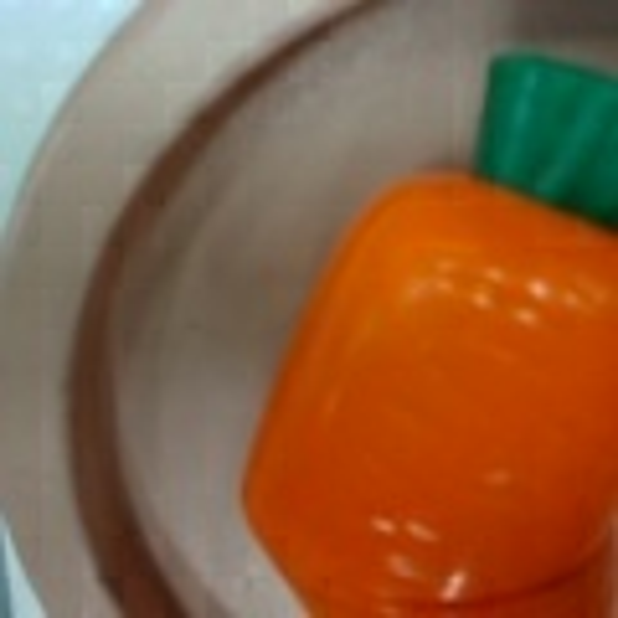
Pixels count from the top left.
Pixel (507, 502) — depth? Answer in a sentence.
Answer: From the viewpoint of this photo, pixel (507, 502) is 6.3 cm away.
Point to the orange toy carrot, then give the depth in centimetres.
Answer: (440, 414), 6.2 cm
